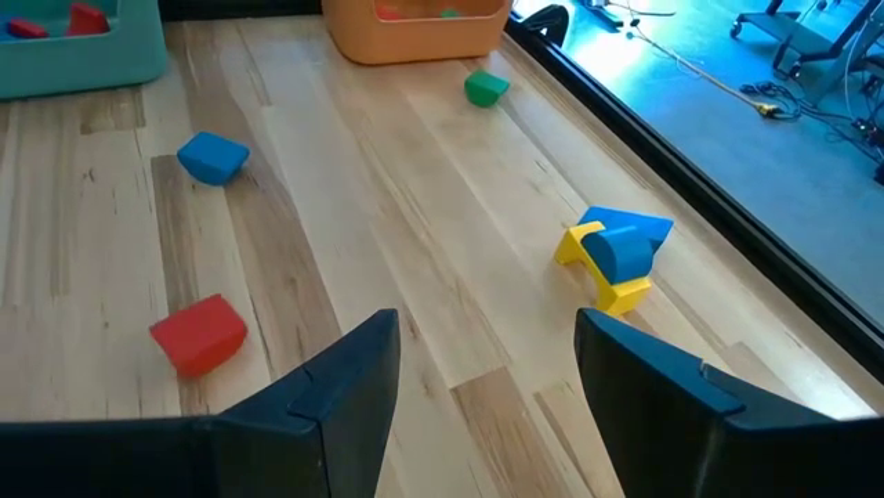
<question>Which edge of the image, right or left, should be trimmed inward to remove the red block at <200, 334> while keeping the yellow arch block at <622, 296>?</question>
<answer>Left.</answer>
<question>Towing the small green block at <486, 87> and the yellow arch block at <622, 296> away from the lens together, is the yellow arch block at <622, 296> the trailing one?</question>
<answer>Yes.</answer>
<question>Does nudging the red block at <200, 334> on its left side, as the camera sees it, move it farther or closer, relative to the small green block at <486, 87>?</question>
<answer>Closer.</answer>
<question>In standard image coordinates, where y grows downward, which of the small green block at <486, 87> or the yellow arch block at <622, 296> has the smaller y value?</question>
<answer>The small green block.</answer>
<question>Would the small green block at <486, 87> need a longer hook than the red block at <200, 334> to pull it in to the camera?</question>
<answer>Yes.</answer>
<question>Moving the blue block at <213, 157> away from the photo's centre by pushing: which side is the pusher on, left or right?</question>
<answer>Right.</answer>
